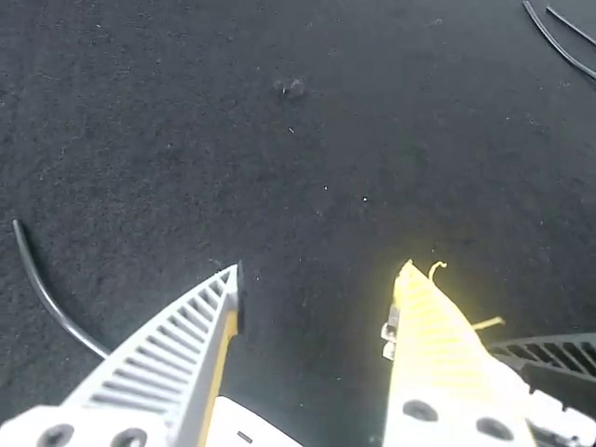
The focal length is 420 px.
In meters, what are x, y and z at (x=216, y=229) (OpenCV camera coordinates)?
(-0.037, 0.006, 0.224)

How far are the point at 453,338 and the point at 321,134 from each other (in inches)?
7.49

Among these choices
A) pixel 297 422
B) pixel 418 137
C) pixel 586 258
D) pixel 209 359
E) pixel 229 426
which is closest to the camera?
pixel 209 359

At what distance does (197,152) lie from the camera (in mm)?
249

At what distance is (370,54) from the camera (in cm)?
30.3

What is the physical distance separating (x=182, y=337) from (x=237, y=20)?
27.9 centimetres

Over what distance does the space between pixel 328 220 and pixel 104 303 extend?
11.9 centimetres

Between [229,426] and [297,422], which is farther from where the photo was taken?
[297,422]

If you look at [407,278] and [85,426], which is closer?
[85,426]

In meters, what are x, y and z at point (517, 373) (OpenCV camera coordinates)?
(0.063, 0.043, 0.116)

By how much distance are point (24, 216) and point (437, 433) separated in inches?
8.85

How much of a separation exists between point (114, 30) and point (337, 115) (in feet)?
0.56

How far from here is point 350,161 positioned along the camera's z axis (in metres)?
0.25

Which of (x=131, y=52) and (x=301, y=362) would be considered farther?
(x=131, y=52)

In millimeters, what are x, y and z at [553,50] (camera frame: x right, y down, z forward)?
(199, -125, 317)

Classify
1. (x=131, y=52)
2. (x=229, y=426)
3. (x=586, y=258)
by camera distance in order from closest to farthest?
1. (x=229, y=426)
2. (x=586, y=258)
3. (x=131, y=52)

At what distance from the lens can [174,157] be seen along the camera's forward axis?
0.25 meters

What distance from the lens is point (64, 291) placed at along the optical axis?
0.659ft

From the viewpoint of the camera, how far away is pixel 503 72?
0.30 meters

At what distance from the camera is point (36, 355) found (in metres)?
0.18

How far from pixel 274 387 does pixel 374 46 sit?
0.798 ft

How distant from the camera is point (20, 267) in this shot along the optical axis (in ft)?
0.67

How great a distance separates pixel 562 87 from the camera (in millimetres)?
298
